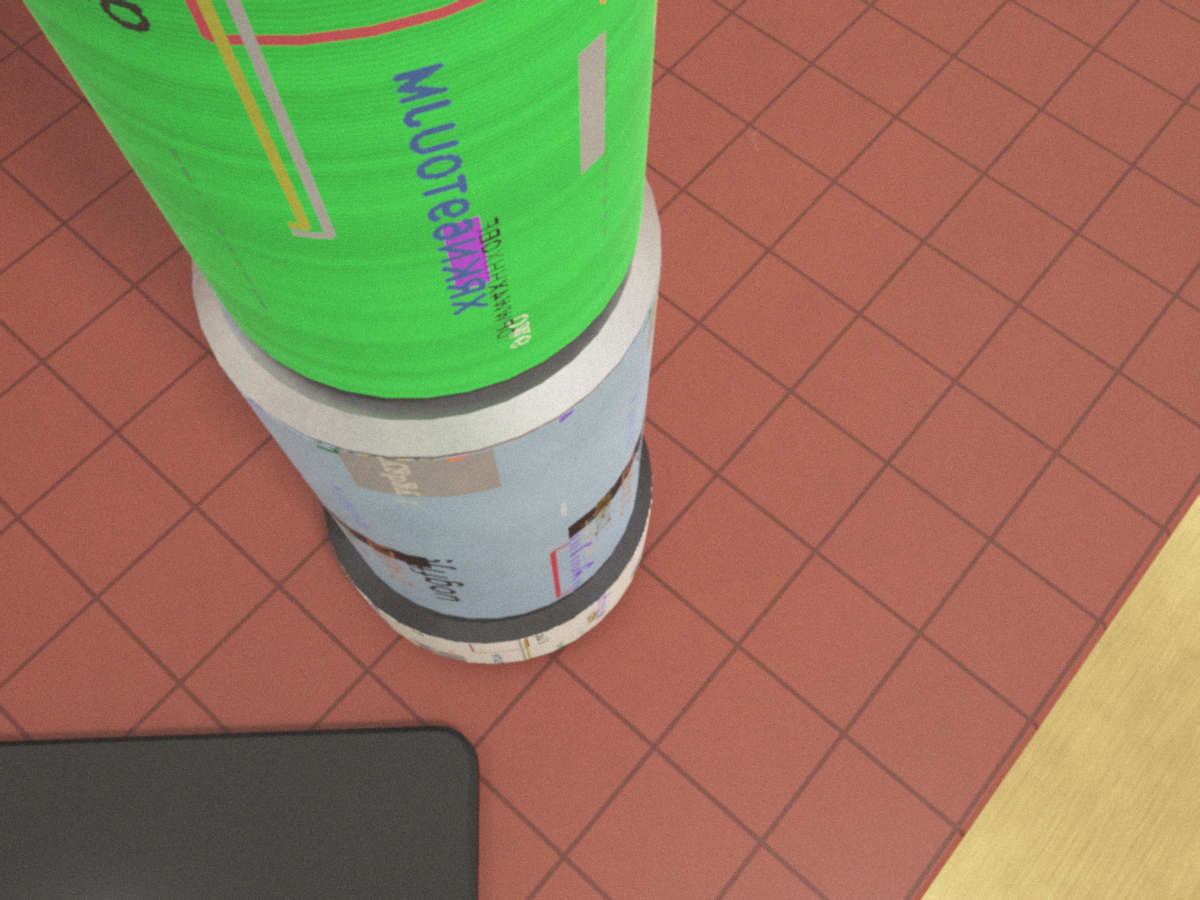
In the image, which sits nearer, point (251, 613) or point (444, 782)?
point (444, 782)

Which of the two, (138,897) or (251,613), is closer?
(138,897)

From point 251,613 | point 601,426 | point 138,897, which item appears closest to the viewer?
point 601,426

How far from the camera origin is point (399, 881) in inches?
9.78

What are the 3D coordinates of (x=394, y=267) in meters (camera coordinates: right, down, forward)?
(-0.022, -0.020, 0.111)

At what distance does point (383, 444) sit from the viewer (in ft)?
0.483

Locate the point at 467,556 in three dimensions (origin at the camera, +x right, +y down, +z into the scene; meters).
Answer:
(-0.025, 0.020, 0.194)

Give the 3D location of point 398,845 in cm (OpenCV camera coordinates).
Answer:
(-5.0, 9.7, 25.2)

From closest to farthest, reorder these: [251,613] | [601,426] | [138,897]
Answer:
1. [601,426]
2. [138,897]
3. [251,613]

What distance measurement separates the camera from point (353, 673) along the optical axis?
276mm

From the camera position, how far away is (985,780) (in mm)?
266

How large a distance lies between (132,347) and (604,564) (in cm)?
16.8

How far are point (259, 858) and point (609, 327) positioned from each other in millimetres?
176

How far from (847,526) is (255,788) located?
0.173 meters

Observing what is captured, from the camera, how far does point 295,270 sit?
4.45 inches

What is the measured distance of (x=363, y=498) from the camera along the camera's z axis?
17.0cm

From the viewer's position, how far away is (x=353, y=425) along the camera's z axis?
0.481ft

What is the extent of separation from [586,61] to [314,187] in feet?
0.095

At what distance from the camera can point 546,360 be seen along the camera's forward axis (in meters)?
0.144

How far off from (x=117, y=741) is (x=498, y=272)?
205 mm

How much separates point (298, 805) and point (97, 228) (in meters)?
0.197

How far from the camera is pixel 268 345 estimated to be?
0.139m

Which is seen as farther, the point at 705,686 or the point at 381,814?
the point at 705,686
